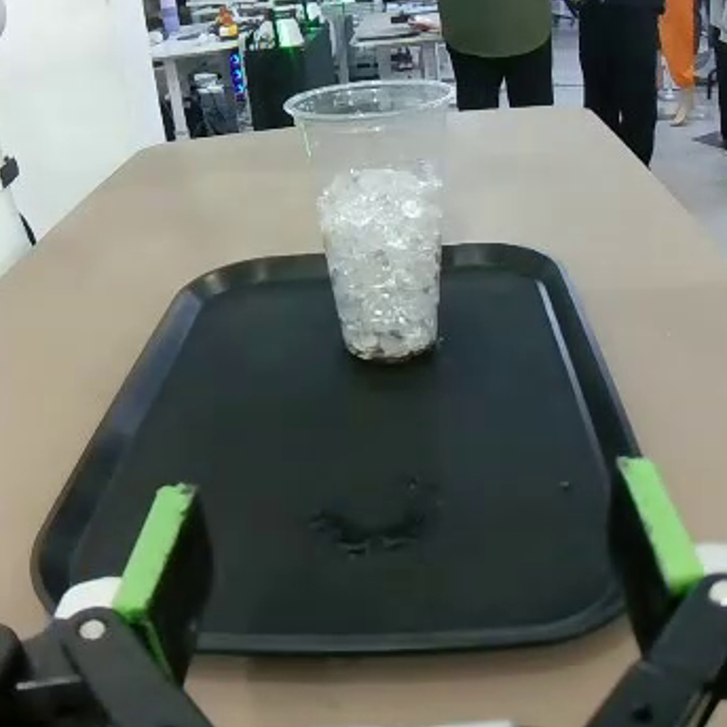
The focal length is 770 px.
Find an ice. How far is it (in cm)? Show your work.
Pixel: (379, 214)
Opposite edges: (328, 262), (438, 262)
Apparent size = 438 - 328 = 110 px
Physical size ≈ 5.7 cm
Depth = focal length · physical size / apparent size = 770 · 5.7 / 110 = 39.9 cm
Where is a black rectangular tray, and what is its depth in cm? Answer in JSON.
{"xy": [413, 506], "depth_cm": 30.8}
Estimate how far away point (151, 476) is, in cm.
34.4
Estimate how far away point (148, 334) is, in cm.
48.8
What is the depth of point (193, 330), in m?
0.484
